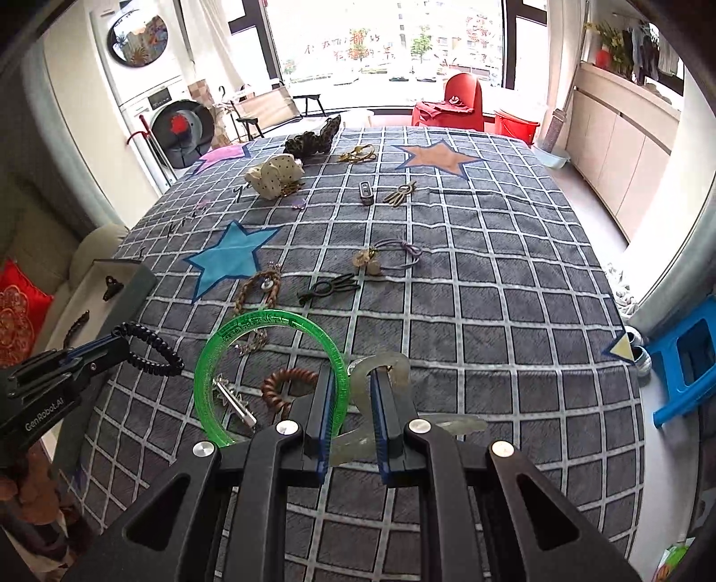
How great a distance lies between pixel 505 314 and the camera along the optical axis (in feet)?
0.675

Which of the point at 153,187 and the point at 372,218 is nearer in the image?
the point at 372,218

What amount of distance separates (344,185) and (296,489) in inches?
13.57

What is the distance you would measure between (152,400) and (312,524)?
0.182 metres

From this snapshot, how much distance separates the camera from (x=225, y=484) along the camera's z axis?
0.197 ft

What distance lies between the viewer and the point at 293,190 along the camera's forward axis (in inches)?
14.09

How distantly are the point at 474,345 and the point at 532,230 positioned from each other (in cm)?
17.5

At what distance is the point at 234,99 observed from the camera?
130.2 centimetres

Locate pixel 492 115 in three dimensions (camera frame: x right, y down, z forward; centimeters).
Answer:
(98.6, -132.2, 138.6)

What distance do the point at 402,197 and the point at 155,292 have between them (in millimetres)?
330

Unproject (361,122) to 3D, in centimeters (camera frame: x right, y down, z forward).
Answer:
(7.8, -124.0, 156.4)

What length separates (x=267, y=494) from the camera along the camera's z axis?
0.050m

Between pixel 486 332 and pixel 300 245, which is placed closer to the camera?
pixel 486 332

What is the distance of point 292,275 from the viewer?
260 millimetres

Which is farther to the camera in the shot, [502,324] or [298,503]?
[502,324]

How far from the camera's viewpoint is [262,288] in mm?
248

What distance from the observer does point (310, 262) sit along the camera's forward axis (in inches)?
10.51
